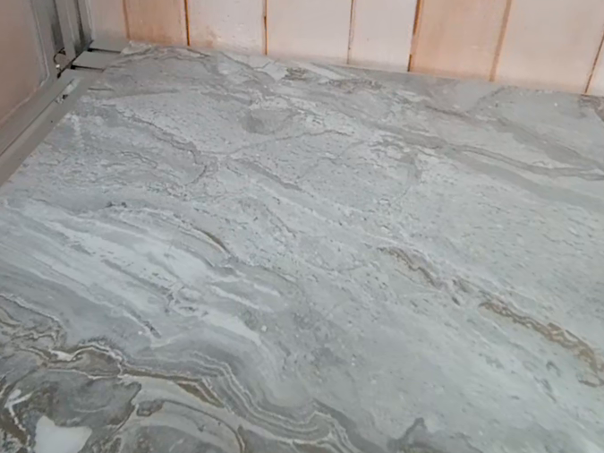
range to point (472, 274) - 297 mm
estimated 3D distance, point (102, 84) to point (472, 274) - 280 mm
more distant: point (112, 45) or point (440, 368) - point (112, 45)
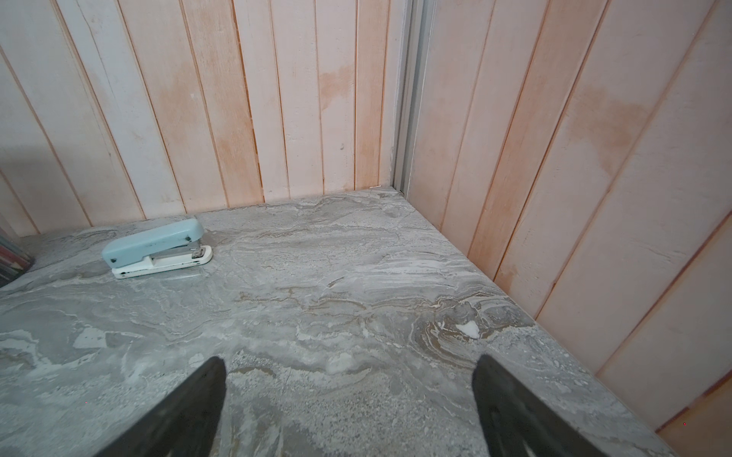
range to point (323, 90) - 451 mm
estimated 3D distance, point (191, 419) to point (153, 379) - 194 mm
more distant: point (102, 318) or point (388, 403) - point (102, 318)
